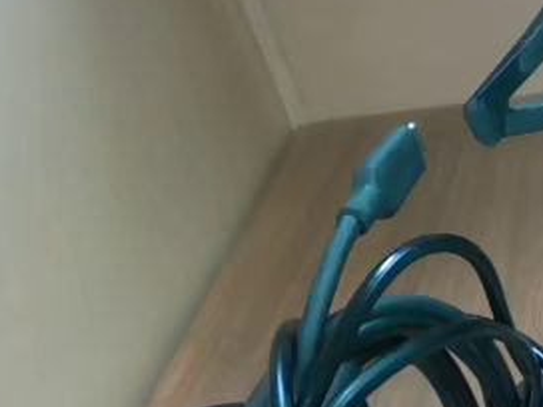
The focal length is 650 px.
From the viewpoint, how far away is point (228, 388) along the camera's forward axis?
0.630 metres

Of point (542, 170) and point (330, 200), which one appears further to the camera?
point (330, 200)

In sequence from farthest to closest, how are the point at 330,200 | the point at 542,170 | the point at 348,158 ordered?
the point at 348,158
the point at 330,200
the point at 542,170

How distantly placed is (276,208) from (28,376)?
0.384 metres

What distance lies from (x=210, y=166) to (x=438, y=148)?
0.284 m

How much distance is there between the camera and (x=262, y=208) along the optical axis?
2.793 feet

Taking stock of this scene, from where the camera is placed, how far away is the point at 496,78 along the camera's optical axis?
21.8 cm

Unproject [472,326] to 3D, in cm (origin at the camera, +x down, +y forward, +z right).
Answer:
(2.5, 12.6, 4.0)

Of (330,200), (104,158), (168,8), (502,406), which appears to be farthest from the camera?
(330,200)

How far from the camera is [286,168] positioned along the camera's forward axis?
2.963 feet

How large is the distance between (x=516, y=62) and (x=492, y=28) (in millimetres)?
623

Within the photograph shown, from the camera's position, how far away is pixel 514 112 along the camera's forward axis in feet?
0.729

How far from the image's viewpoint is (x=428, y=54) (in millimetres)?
839

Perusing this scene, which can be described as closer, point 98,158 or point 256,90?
point 98,158

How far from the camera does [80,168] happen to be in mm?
622

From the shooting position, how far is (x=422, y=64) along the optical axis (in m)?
0.851

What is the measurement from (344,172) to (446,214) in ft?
0.576

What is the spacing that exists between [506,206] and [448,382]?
584mm

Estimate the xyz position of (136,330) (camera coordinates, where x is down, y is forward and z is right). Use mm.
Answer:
(132, 669, -138)

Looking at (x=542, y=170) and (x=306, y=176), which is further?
(x=306, y=176)

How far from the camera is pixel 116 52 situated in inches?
26.69

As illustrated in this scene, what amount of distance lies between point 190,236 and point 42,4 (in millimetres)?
290

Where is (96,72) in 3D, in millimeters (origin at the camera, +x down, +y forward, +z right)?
(-127, 651, -170)
